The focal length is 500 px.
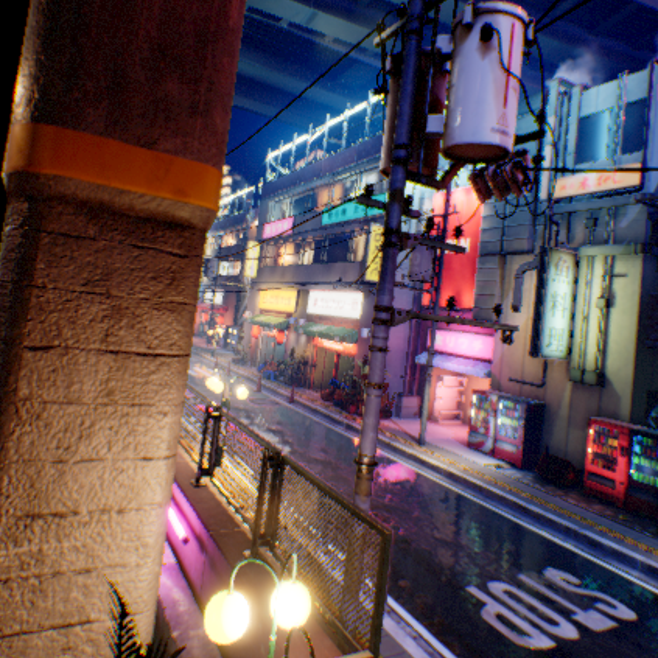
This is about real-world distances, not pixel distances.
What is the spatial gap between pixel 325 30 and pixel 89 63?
3386 centimetres

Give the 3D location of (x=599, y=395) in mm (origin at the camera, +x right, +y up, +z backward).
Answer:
(7977, -1898, -15198)

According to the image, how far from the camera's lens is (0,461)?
3407 millimetres

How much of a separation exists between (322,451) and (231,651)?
33.6ft

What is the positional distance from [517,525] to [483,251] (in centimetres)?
1015

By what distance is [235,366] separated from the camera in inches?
1292

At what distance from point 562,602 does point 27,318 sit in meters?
9.27

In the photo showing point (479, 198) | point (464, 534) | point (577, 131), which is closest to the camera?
point (479, 198)

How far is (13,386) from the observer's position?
3.39 m

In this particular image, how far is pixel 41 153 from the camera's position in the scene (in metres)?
3.22

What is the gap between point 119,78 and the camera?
3397 mm

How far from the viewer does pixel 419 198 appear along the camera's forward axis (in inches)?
873

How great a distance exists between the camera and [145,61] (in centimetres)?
347

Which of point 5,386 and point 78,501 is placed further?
point 78,501

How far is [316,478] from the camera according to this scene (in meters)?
5.59

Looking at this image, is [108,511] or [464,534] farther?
[464,534]

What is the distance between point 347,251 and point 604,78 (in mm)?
24633

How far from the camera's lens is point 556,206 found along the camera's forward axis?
53.5 ft

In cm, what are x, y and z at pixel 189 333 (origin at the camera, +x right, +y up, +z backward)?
(-114, -2, -401)

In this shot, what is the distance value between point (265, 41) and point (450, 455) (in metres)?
36.8

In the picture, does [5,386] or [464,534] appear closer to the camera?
[5,386]

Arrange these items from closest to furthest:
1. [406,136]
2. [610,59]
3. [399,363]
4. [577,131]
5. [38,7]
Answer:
[38,7]
[406,136]
[577,131]
[399,363]
[610,59]

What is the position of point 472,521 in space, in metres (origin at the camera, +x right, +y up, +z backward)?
(3.23, -4.31, -11.87)
